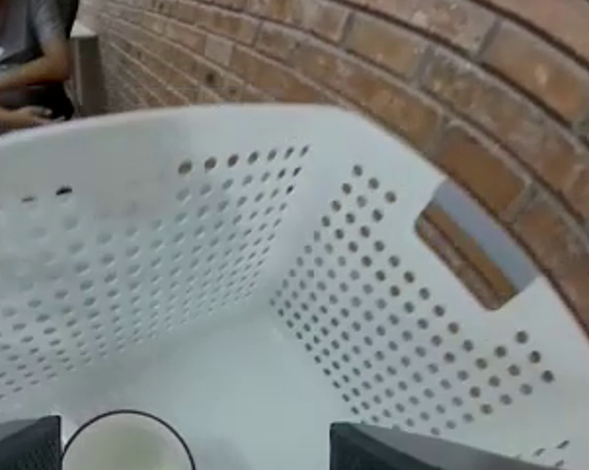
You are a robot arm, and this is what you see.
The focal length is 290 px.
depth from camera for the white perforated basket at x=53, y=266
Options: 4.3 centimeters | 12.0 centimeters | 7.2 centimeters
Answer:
12.0 centimeters
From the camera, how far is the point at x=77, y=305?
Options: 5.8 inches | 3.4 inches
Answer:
5.8 inches
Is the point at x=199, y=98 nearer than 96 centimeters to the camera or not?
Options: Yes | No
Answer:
Yes
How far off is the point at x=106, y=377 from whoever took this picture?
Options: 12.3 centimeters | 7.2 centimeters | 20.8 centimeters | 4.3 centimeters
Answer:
20.8 centimeters
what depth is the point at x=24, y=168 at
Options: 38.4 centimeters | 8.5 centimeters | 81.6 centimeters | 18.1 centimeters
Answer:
8.5 centimeters
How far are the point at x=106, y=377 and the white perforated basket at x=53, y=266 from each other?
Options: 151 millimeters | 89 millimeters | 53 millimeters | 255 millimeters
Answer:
151 millimeters
